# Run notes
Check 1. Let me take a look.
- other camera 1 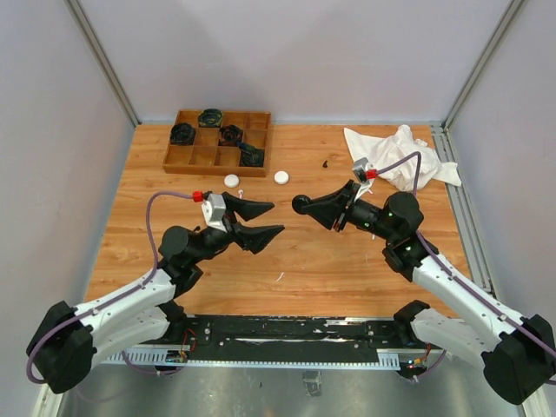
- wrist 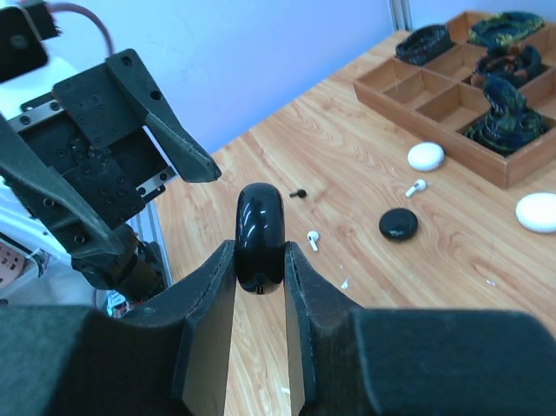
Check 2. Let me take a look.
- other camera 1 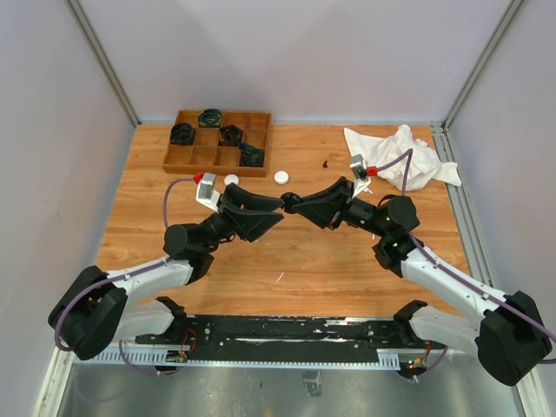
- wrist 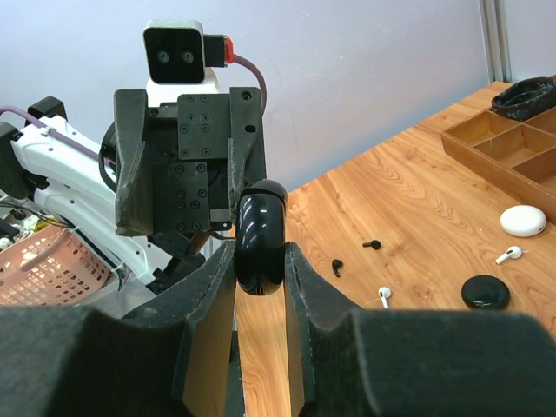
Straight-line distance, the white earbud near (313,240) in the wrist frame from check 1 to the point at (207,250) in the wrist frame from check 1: 7.7 inches.
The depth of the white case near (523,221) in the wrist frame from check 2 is 17.1 inches.
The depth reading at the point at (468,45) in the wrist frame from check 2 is 29.3 inches.
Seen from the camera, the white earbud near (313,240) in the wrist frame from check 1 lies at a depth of 19.1 inches.
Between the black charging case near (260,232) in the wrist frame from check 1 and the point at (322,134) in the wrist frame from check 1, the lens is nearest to the black charging case near (260,232) in the wrist frame from check 1.
